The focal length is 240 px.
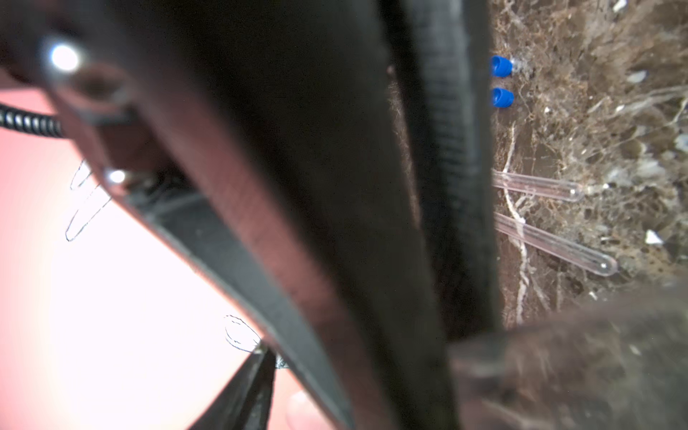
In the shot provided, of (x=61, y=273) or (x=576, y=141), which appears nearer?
(x=576, y=141)

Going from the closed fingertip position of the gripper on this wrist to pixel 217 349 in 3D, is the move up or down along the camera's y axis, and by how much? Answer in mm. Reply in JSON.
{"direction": "down", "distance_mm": 208}

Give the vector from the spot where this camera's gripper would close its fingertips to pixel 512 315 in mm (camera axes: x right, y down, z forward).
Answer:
(167, 45, 135)

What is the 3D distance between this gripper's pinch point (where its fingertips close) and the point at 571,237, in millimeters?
208

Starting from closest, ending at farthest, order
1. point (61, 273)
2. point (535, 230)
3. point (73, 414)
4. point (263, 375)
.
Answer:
point (263, 375) < point (535, 230) < point (73, 414) < point (61, 273)

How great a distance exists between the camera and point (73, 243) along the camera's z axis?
44.5 cm

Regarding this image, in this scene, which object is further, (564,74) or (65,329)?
(65,329)

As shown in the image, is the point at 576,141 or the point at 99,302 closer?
the point at 576,141

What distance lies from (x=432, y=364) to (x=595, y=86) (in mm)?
246

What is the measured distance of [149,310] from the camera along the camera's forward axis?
1.491 feet

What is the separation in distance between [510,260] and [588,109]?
12.9 centimetres

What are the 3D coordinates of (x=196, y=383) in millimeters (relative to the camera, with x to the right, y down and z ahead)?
(-262, 305, 447)

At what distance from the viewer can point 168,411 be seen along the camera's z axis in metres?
0.425

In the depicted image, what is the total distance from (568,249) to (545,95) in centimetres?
12.3

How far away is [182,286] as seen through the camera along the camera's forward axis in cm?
48.2

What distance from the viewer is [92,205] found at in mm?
468

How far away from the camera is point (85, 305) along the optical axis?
1.405 ft

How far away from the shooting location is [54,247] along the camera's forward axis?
1.429 feet

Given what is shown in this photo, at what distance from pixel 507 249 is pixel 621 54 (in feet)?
0.511

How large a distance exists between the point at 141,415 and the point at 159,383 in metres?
0.046

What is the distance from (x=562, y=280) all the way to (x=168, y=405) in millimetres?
600

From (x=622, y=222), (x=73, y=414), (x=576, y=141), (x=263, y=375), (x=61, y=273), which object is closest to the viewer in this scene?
(x=263, y=375)

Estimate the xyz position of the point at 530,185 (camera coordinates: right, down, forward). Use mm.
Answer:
(172, -19, 216)

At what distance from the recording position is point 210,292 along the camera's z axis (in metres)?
0.493

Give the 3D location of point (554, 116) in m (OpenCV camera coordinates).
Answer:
(0.180, -0.072, 0.200)

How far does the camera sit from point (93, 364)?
0.411 metres

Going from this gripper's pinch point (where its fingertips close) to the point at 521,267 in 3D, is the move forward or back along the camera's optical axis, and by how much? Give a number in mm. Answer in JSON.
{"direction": "forward", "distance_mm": 128}
